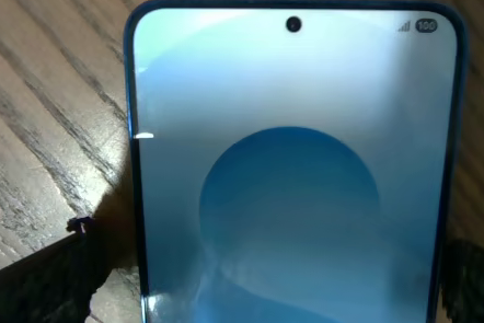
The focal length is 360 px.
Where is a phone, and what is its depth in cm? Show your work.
Position in the image: (294, 93)
Opposite edges: (131, 162), (453, 162)
Apparent size = 453 − 131 = 322 px
Actual size ≈ 8.1 cm
Distance from the camera = focal length × actual size ÷ apparent size = 360 × 8.1 ÷ 322 = 9.1 cm
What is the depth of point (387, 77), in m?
0.084
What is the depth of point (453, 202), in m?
0.094
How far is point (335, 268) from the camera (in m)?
0.092
